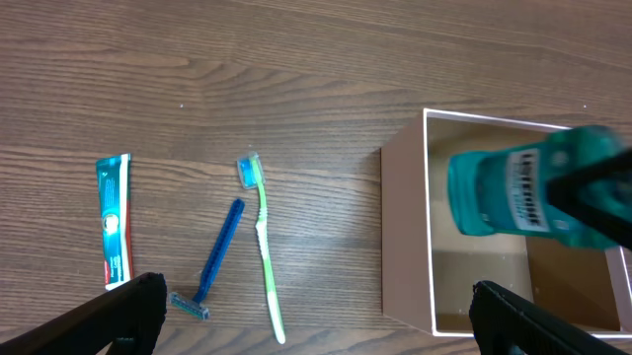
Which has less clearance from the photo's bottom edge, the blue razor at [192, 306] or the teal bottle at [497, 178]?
the blue razor
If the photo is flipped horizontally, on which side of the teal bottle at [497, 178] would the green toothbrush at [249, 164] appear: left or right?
right
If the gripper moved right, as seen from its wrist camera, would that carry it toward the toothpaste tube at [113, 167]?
no
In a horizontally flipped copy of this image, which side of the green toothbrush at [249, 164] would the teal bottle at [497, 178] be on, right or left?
left
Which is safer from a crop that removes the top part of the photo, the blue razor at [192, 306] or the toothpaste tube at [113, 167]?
the blue razor
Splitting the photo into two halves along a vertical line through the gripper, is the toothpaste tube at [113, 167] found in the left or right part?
left
